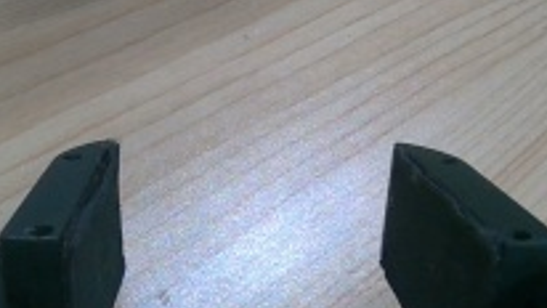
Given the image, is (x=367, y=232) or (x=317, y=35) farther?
(x=317, y=35)

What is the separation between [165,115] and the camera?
0.487ft

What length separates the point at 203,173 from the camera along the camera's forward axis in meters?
0.140

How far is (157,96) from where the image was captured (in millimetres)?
152

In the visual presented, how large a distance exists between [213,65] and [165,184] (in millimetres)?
43

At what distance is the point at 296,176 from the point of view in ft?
0.477

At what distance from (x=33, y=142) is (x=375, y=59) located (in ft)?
0.332

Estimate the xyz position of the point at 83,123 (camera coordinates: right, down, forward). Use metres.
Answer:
(-0.048, -0.008, 0.141)

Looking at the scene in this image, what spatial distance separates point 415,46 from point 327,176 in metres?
0.061

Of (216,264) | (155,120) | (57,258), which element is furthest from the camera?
(155,120)

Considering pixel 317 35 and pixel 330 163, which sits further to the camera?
pixel 317 35

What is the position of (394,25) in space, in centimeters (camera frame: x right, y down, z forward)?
(3.7, -4.0, 19.0)

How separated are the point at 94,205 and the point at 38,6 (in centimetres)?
10.3

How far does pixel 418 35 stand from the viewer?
0.620ft

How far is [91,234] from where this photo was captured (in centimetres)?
8.1

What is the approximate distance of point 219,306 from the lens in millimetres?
120

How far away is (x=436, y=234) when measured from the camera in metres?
0.092

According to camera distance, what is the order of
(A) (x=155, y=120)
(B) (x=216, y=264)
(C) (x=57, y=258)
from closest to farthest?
(C) (x=57, y=258)
(B) (x=216, y=264)
(A) (x=155, y=120)

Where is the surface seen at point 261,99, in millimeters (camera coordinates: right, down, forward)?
(-4, -15, 159)

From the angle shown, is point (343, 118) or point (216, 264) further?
point (343, 118)

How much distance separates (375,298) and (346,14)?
96 mm

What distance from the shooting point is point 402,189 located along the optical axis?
4.14 inches
